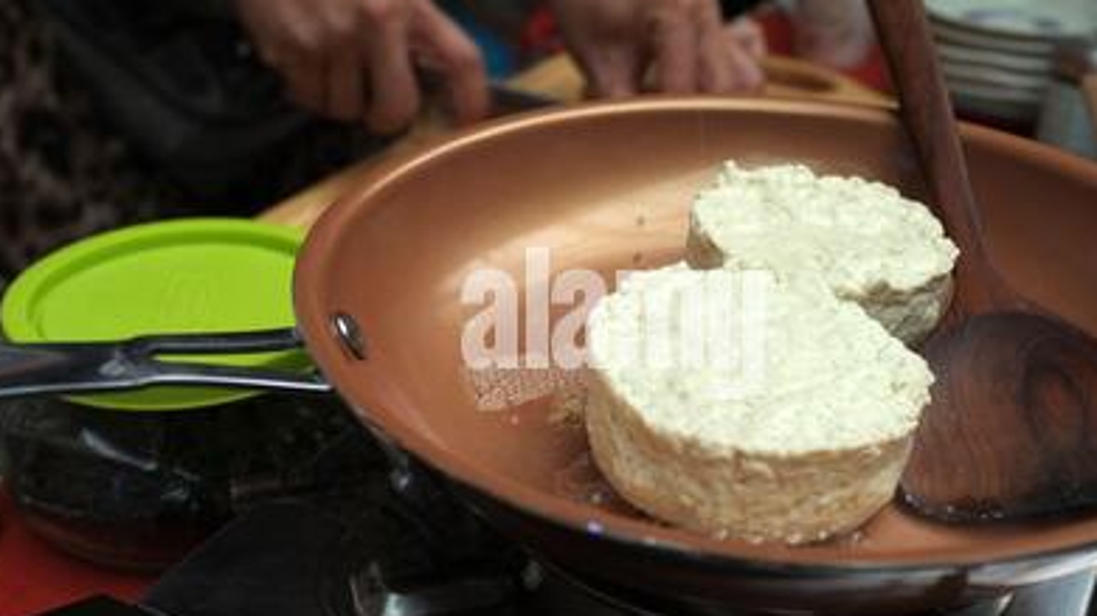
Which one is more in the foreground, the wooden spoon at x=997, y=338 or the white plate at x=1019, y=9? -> The wooden spoon.
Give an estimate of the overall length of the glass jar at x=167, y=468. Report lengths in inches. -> 6.3 inches.
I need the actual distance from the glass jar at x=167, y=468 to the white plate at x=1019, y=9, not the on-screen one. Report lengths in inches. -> 28.5 inches.
